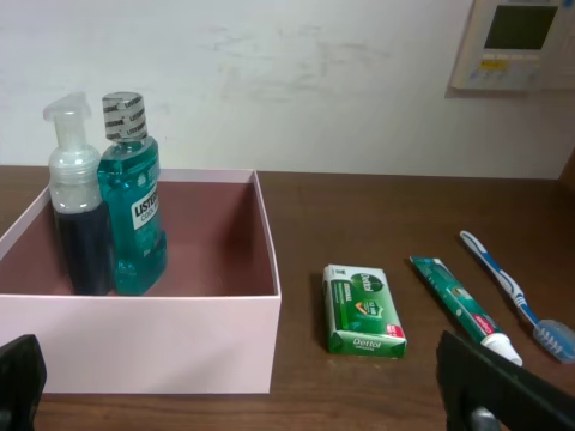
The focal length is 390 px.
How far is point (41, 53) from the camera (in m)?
0.541
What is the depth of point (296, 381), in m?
0.288
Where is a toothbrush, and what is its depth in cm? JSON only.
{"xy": [557, 337], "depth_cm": 31.3}
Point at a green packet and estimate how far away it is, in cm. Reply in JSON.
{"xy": [362, 317], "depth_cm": 30.8}
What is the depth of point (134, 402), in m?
0.268
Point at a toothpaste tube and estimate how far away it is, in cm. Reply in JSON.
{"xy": [464, 307], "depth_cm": 33.5}
